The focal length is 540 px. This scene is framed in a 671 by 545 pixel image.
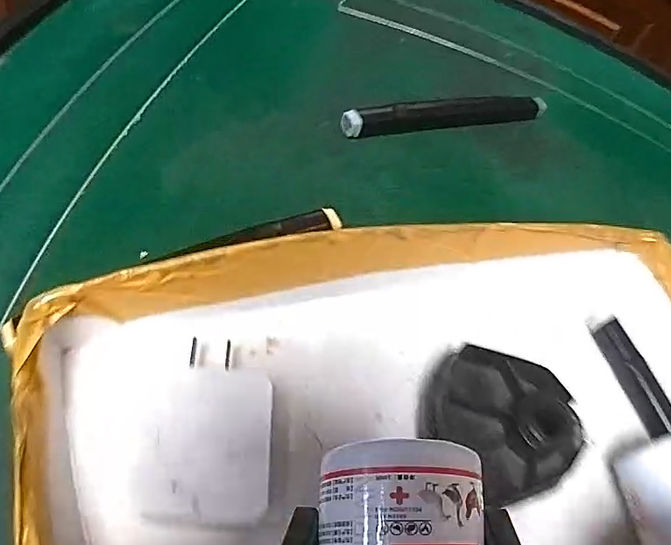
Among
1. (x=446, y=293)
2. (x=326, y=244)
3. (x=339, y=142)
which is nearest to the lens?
(x=326, y=244)

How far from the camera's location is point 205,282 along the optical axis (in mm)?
182

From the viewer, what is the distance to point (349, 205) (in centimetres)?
25.6

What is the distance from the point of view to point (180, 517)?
0.463 ft

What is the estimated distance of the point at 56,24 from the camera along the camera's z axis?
31.1 cm

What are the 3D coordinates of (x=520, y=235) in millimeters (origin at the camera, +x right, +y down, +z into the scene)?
(77, -18, 218)

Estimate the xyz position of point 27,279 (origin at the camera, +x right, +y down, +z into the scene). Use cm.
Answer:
(-13.1, -0.3, 20.3)

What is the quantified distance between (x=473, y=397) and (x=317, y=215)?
0.100 metres

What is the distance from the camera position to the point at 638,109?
401mm

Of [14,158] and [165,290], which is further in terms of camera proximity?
[14,158]

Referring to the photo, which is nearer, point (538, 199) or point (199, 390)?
point (199, 390)

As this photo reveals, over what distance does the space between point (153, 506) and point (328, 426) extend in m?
0.070

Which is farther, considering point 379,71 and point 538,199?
point 379,71

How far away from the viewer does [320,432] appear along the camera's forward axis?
185mm

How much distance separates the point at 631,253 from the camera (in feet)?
0.822

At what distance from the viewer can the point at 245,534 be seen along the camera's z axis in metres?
0.159

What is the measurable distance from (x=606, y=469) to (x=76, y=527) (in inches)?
8.20

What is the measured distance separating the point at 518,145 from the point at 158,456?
271mm

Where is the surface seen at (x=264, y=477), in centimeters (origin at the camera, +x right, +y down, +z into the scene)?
(-2.2, 6.1, 15.3)

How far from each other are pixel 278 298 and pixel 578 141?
0.255m

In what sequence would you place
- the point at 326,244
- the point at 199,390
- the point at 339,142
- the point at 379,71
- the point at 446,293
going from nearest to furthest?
the point at 199,390 → the point at 326,244 → the point at 446,293 → the point at 339,142 → the point at 379,71

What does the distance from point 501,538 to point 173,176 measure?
0.214 metres

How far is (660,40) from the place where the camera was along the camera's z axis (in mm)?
963
